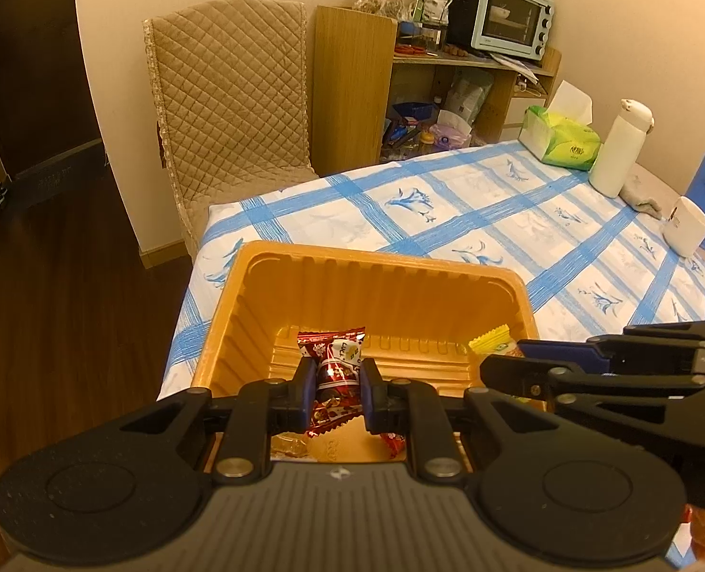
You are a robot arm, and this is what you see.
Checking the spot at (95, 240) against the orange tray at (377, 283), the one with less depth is the orange tray at (377, 283).
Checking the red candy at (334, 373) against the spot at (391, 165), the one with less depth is the red candy at (334, 373).
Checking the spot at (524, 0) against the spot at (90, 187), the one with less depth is the spot at (524, 0).
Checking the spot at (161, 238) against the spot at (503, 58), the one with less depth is the spot at (503, 58).
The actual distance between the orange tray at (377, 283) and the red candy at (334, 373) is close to 11.6 cm.
